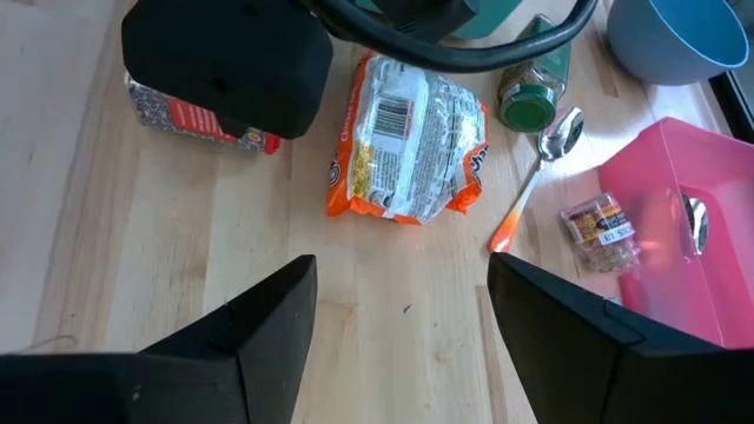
What's the depth of the orange-handled spoon located at [536, 171] in this frame? Approx. 33.2 centimeters
Sideways move to line up with the orange-handled spoon located at [536, 171], please. 12.9 centimeters right
The pink bin located at [682, 236] — how far ahead of the fingertips along the approach axis? Approx. 15.9 centimeters
What is the separation between the fingertips and the green jar located at [527, 100]? Approx. 25.6 centimeters
Please report the left/right offset of the pink bin located at [682, 236] from the gripper. 21.5 centimeters right
